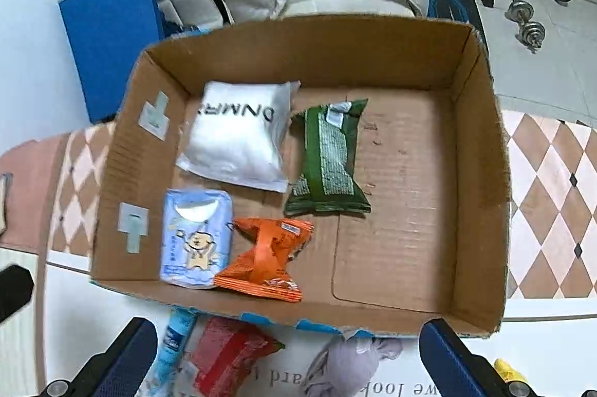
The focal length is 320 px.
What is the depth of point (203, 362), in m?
0.285
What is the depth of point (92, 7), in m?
0.584
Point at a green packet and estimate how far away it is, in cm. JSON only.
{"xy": [331, 159], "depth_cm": 26.6}
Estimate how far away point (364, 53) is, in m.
0.261
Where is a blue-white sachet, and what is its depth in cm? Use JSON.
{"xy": [166, 370], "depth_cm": 30.7}
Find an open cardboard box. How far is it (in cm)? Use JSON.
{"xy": [474, 170], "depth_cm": 23.0}
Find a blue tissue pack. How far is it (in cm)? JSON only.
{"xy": [197, 236], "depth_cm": 30.0}
